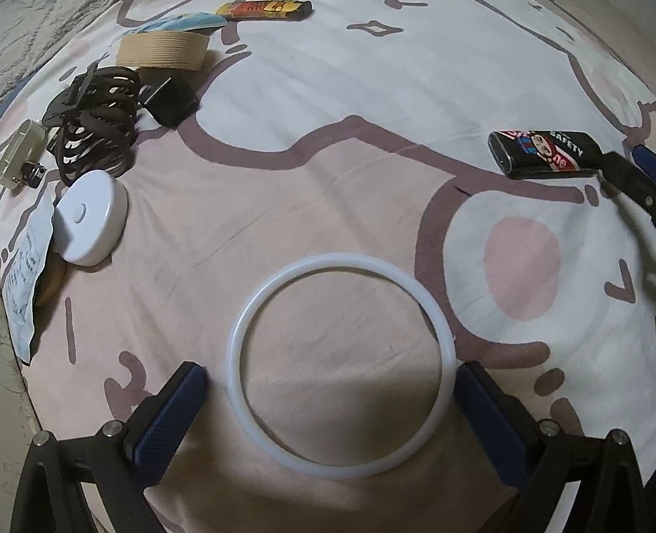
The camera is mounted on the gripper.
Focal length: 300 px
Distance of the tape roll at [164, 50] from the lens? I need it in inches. About 4.6 inches.
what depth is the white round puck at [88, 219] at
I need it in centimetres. The camera is 11.2 centimetres from the white round puck at [88, 219].
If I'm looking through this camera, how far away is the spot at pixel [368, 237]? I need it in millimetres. Approximately 110 millimetres.
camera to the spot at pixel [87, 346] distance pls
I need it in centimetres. 10.6 centimetres from the camera.
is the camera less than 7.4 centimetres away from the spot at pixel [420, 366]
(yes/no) no
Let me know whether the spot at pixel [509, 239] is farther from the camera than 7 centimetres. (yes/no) yes
